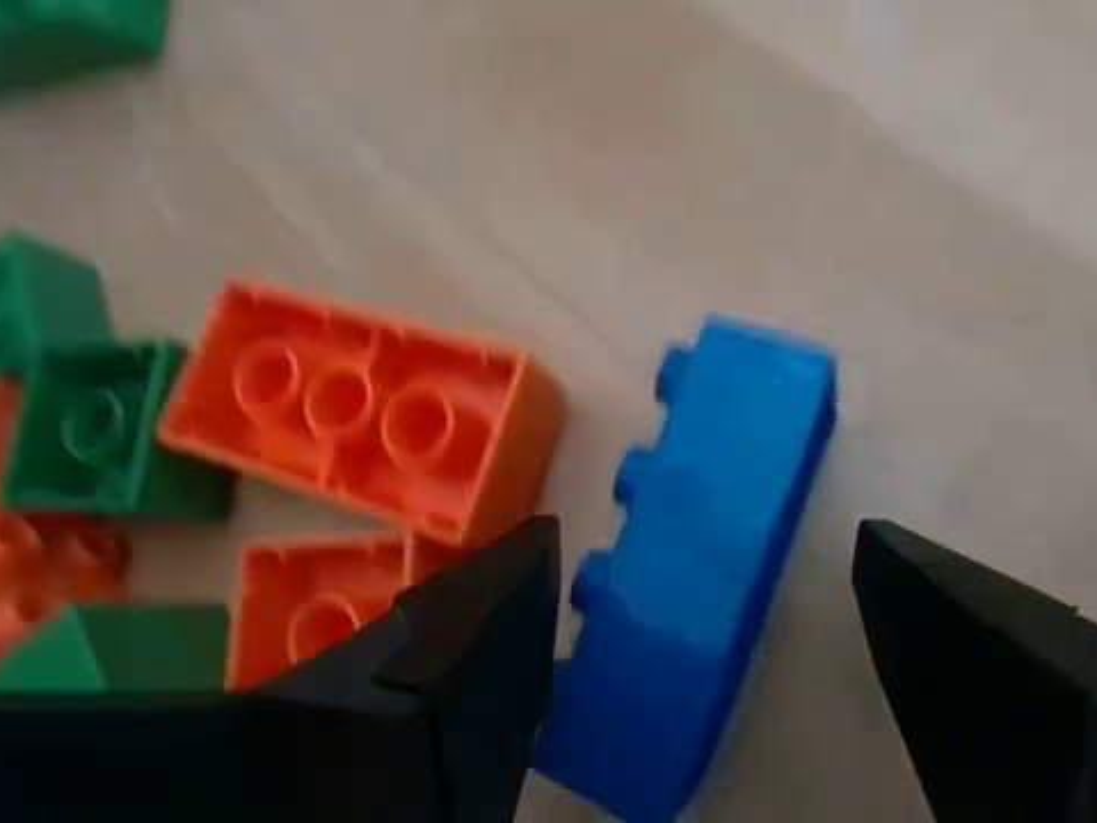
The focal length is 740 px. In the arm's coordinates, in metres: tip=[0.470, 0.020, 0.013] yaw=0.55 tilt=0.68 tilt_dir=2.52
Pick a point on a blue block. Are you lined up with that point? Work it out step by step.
Blue block: pixel (691, 549)
Spot straight below the gripper: (721, 539)
Gap right in the picture ≈ -0.001 m
Gap up in the picture ≈ -0.002 m
Picture right, in the arm's axes = (cos(yaw), sin(yaw)) = (cos(0.55), sin(0.55)) = (0.853, 0.523)
Picture up, in the arm's axes = (-sin(yaw), cos(yaw)) = (-0.523, 0.853)
Move = gap right · picture right + gap up · picture up = -0.001 · (0.853, 0.523) + (-0.002) · (-0.523, 0.853) = (0.000, -0.002) m
Target = tip + move = (0.470, 0.020) + (0.000, -0.002) = (0.470, 0.018) m
Distance to move = √(0.000² + (-0.002)²) = 0.002 m
Lined up (within 0.02 m)? 0.002 < 0.02, so yes
